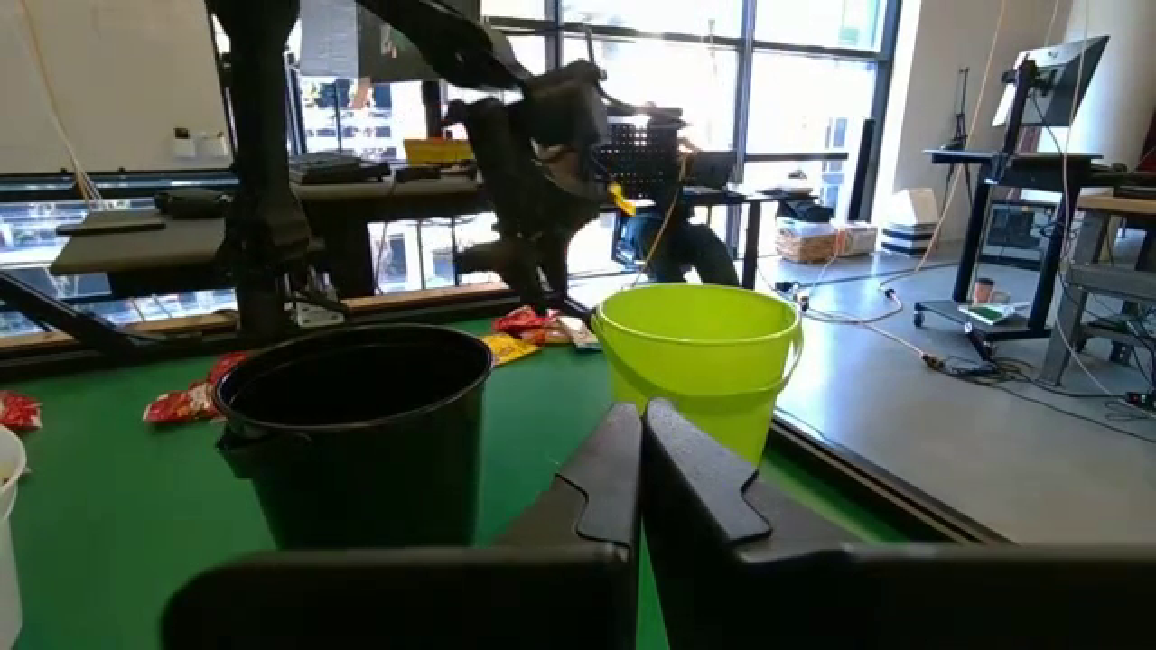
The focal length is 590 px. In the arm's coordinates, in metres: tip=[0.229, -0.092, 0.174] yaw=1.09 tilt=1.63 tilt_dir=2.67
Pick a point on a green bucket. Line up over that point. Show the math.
Green bucket: at (699, 325)
Spot straight below the gripper: below the picture
Gap right in the picture ≈ 0.084 m
Gap up in the picture ≈ 0.371 m
Picture right, in the arm's axes = (cos(yaw), sin(yaw)) = (cos(1.09), sin(1.09)) = (0.462, 0.887)
Picture up, in the arm's axes = (-sin(yaw), cos(yaw)) = (-0.887, 0.462)
Move = gap right × picture right + gap up × picture up = 0.084 × (0.462, 0.887) + 0.371 × (-0.887, 0.462) = (-0.290, 0.246) m
New position = tip + move = (0.229, -0.092) + (-0.290, 0.246) = (-0.061, 0.154) m
Distance to move = √((-0.290)² + 0.246²) = 0.380 m
Already lined up (within 0.02 m)? 0.380 ≥ 0.02, so no
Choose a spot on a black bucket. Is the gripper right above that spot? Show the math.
Black bucket: at (351, 407)
Spot straight below the gripper: below the picture
Gap right in the picture ≈ -0.170 m
Gap up in the picture ≈ 0.263 m
Picture right, in the arm's axes = (cos(yaw), sin(yaw)) = (cos(1.09), sin(1.09)) = (0.462, 0.887)
Picture up, in the arm's axes = (-sin(yaw), cos(yaw)) = (-0.887, 0.462)
Move = gap right × picture right + gap up × picture up = -0.170 × (0.462, 0.887) + 0.263 × (-0.887, 0.462) = (-0.312, -0.029) m
New position = tip + move = (0.229, -0.092) + (-0.312, -0.029) = (-0.083, -0.121) m
Distance to move = √((-0.312)² + (-0.029)²) = 0.313 m
Lined up (within 0.02 m)? 0.313 ≥ 0.02, so no
